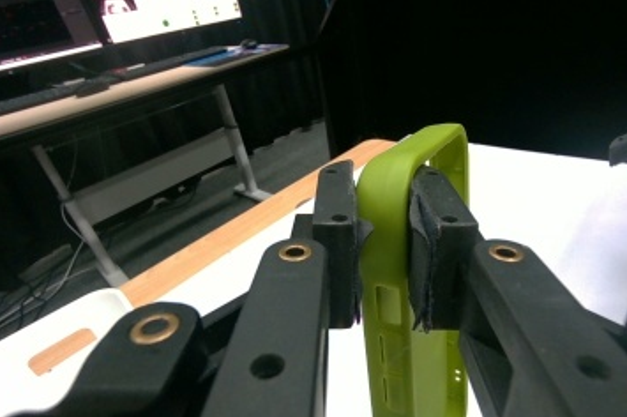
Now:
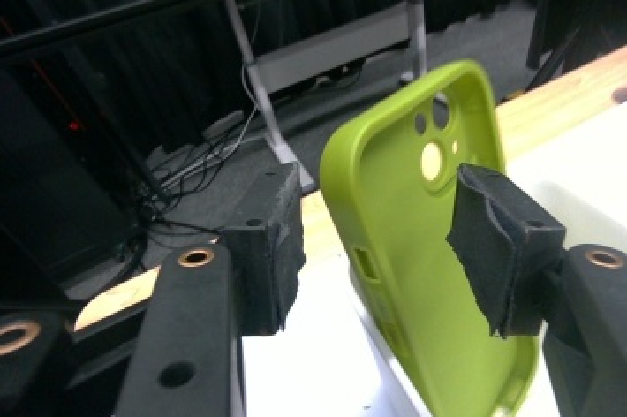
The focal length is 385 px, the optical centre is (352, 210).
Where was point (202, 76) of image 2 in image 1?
[14, 217]
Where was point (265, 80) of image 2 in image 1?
[87, 212]
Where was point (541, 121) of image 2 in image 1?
[246, 232]
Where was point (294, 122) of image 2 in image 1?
[131, 246]
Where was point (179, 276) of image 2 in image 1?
on the gripper
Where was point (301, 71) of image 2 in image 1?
[128, 198]
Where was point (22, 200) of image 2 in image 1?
out of view
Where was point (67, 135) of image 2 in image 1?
out of view
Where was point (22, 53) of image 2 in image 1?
out of view
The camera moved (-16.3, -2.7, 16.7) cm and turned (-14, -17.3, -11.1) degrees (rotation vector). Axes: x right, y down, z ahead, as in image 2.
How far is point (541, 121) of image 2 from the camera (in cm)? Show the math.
Match in image 1: (246, 232)
Lens distortion: small
Corrected for the turn = (246, 232) rotated by (14, 17.3, 11.1) degrees = (371, 128)
Shift in x = 371 - 541 = -170 px
Pixels from centre = 371 - 352 = 19 px
Depth = (focal length * move right - pixels from centre * move ahead) / shift = (385 * (-16.3) - 19 * 16.7) / (-170) = (-6275.5 - 317.3) / (-170) = -6592.8 / (-170) = 38.8 cm
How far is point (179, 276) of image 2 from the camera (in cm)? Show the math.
Match in image 1: it moves with the camera, so can't triangulate
Depth by eye ~ 6.8 cm
